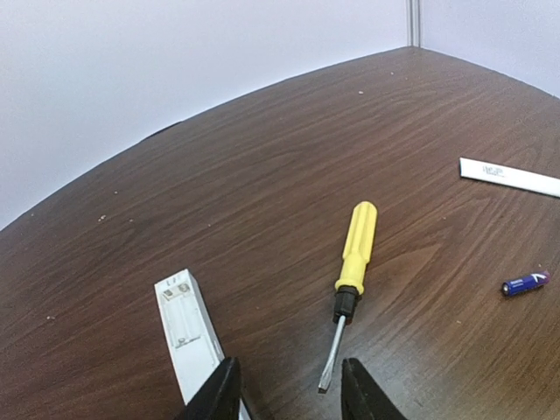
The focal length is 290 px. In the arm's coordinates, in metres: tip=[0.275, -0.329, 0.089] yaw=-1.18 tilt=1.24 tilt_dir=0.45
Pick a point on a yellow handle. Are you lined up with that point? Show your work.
Yellow handle: pixel (359, 247)
Spot straight below the gripper: (311, 407)
Gap right in the image ≈ 0.039 m
Gap up in the image ≈ 0.102 m
Image right, in the arm's axes = (cos(yaw), sin(yaw)) = (cos(-1.18), sin(-1.18)) = (0.381, -0.925)
Image up, in the arm's axes = (-sin(yaw), cos(yaw)) = (0.925, 0.381)
Move = gap right · image right + gap up · image up = 0.039 · (0.381, -0.925) + 0.102 · (0.925, 0.381) = (0.109, 0.003) m
New position = tip + move = (0.275, -0.329) + (0.109, 0.003) = (0.384, -0.326) m
Distance to move = √(0.109² + 0.003²) = 0.109 m
Lined up (within 0.02 m)? 0.109 ≥ 0.02, so no
